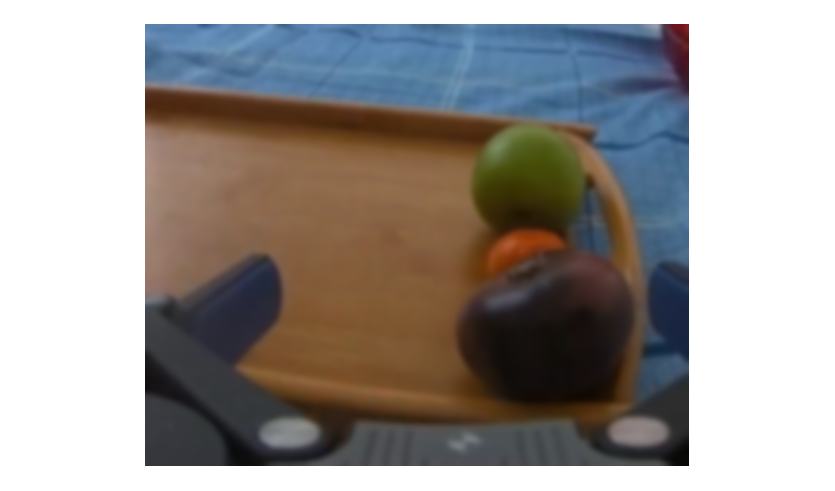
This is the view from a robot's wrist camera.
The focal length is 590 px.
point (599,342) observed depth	193 millimetres
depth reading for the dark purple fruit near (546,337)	195 millimetres
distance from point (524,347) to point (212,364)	139 millimetres
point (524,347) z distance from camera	198 millimetres
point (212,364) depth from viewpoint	75 millimetres
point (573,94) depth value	491 millimetres
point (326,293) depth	275 millimetres
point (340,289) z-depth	277 millimetres
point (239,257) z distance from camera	291 millimetres
